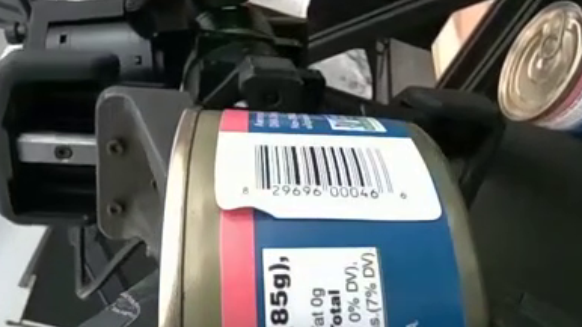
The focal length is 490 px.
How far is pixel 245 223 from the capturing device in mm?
69

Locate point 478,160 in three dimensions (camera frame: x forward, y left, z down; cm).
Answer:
(19.3, -7.2, -0.1)

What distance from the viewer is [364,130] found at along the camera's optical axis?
89mm

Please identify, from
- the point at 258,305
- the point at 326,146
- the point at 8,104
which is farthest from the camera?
the point at 8,104

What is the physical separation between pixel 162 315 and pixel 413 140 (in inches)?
2.04

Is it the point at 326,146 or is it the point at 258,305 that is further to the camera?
the point at 326,146

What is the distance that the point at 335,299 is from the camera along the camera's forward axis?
0.205 feet

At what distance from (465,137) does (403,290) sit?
13.5 centimetres

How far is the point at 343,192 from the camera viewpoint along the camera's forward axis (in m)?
0.07

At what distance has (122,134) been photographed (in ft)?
0.45

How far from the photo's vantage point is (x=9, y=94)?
0.16 metres

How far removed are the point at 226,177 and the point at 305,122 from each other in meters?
0.02

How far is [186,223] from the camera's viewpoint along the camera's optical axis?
0.07 m

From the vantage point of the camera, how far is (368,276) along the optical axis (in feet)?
0.21

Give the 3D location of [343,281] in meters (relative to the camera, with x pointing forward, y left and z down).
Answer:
(0.064, -0.007, 0.015)

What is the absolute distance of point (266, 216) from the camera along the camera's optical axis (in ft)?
0.23

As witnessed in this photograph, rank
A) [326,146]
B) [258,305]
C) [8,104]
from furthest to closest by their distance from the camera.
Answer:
[8,104], [326,146], [258,305]

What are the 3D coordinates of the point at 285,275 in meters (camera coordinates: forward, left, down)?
(0.064, 0.001, 0.015)

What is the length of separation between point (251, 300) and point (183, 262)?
11 mm

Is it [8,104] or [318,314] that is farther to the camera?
[8,104]

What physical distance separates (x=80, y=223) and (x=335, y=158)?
0.418 ft

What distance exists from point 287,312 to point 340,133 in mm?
37
